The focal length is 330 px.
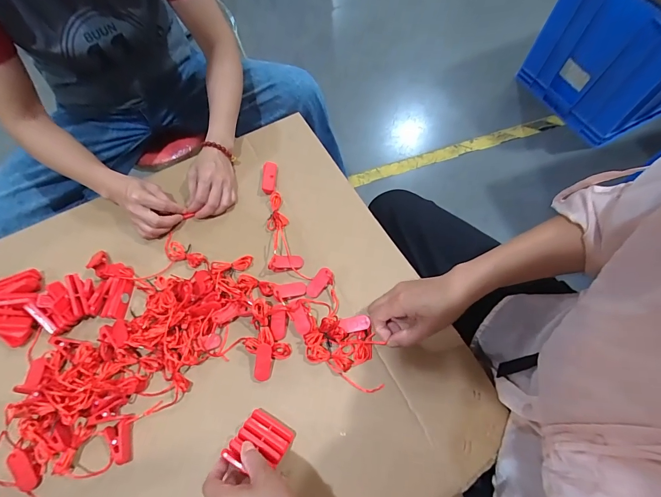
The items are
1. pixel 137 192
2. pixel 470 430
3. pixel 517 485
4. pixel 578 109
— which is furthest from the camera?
pixel 578 109

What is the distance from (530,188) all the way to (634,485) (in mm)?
1018

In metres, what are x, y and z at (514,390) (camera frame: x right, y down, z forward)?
(0.236, 0.181, 0.425)

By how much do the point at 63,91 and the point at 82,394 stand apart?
597mm

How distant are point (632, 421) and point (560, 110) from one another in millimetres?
1306

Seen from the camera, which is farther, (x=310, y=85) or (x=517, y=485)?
(x=310, y=85)

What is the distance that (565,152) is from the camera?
3.744ft

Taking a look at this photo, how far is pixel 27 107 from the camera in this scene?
1.745 ft

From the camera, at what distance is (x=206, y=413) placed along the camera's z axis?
43.2cm

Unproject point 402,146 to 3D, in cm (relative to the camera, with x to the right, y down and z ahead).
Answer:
(26.1, -36.9, 120.5)

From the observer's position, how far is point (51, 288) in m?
0.464

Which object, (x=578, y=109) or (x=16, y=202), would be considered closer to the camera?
(x=16, y=202)

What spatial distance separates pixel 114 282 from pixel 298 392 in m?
0.310

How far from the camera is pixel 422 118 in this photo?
121.9cm

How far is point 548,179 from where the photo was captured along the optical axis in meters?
1.080

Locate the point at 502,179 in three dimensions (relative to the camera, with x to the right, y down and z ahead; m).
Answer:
(0.561, -0.223, 1.083)

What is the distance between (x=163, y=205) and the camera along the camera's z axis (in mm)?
522

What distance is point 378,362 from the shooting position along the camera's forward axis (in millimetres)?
456

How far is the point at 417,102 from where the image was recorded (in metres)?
1.266

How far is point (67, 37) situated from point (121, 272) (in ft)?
1.268

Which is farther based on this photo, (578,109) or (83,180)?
(578,109)

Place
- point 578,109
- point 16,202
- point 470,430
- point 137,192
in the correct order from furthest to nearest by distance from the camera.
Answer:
point 578,109 → point 16,202 → point 137,192 → point 470,430

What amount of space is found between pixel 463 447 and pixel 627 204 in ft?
1.106
